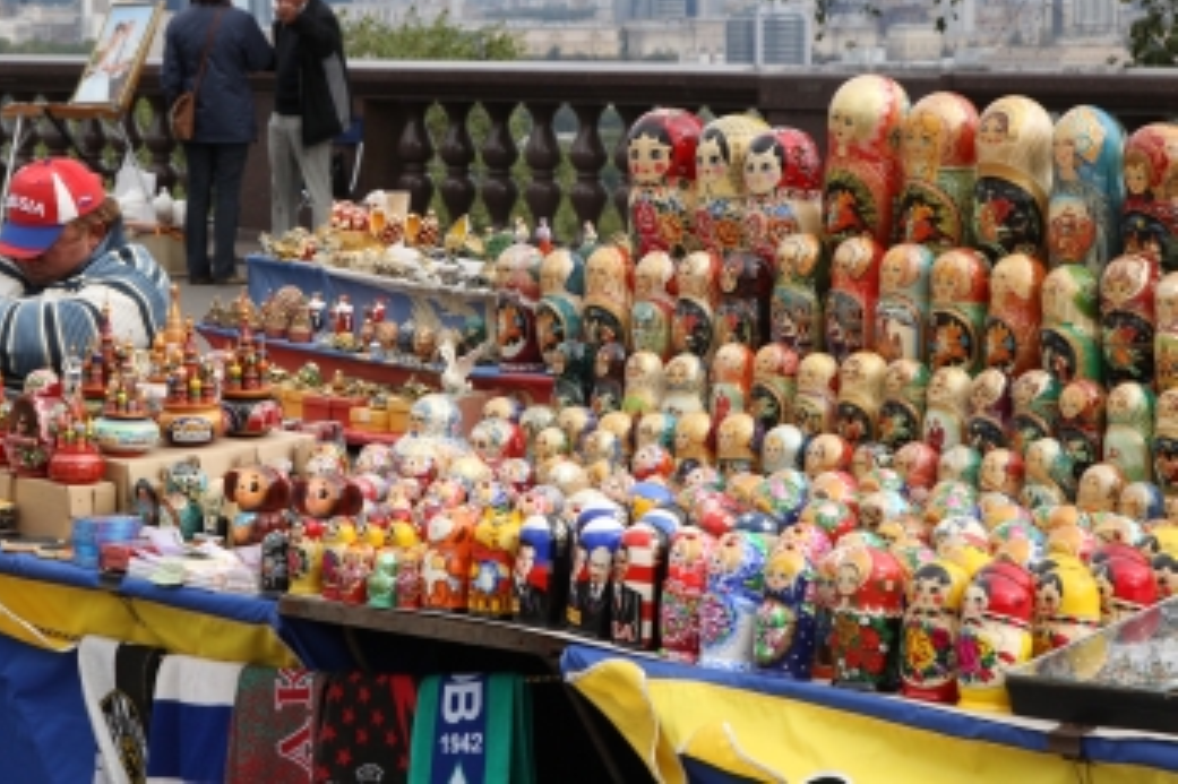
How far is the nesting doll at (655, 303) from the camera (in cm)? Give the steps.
Edges: (656, 250), (648, 351)
Real size ≈ 23.6 cm
Size in pixels = √((656 - 648)² + (351 - 250)²) = 101 px
Focal length ≈ 2460 px
Depth = focal length × real size / size in pixels = 2460 × 23.6 / 101 = 574.8 cm
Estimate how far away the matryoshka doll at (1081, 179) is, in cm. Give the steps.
Edges: (1091, 105), (1081, 265)
Real size ≈ 32.6 cm
Size in pixels = √((1091 - 1081)² + (265 - 105)²) = 160 px
Depth = focal length × real size / size in pixels = 2460 × 32.6 / 160 = 501.2 cm
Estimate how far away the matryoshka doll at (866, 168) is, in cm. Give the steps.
Edges: (871, 73), (851, 236)
Real size ≈ 35.8 cm
Size in pixels = √((871 - 851)² + (236 - 73)²) = 164 px
Depth = focal length × real size / size in pixels = 2460 × 35.8 / 164 = 537.0 cm
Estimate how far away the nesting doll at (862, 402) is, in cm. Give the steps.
Edges: (864, 350), (851, 443)
Real size ≈ 20.0 cm
Size in pixels = √((864 - 851)² + (443 - 350)²) = 94 px
Depth = focal length × real size / size in pixels = 2460 × 20.0 / 94 = 523.4 cm
